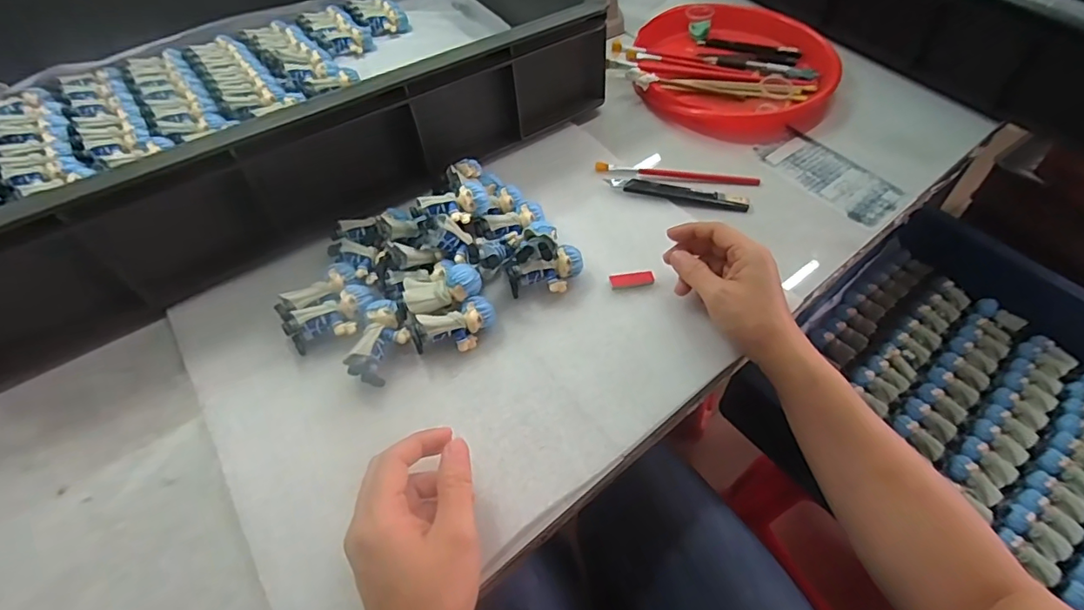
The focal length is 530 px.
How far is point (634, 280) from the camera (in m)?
0.447
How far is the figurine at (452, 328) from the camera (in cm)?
39.6
